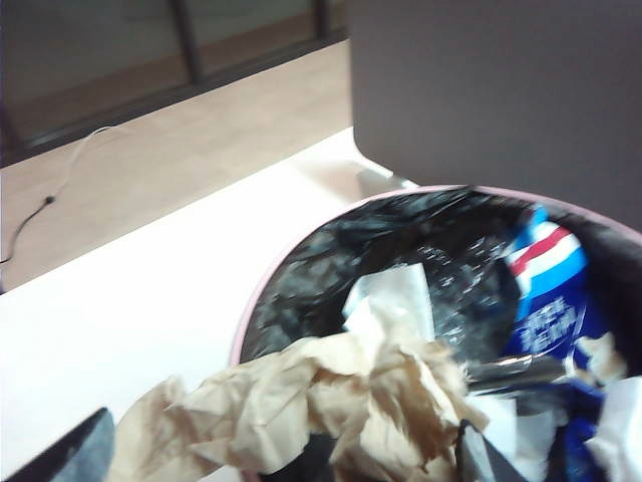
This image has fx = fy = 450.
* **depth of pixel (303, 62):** 313 centimeters
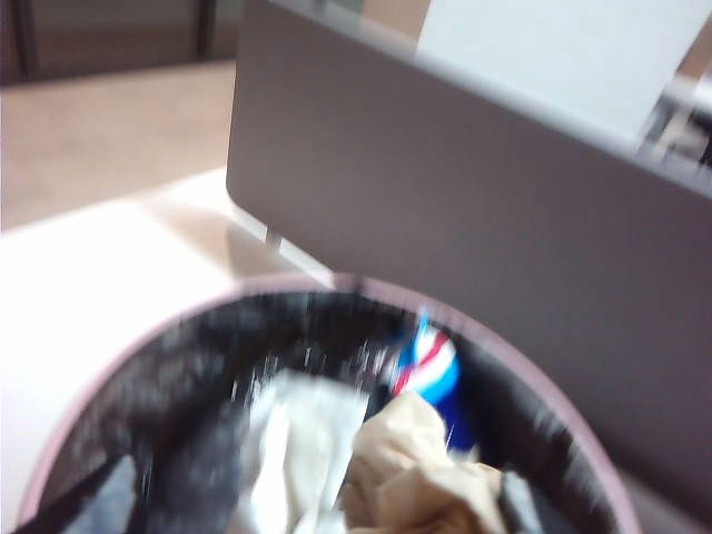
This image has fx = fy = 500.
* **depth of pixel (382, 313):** 31 centimeters
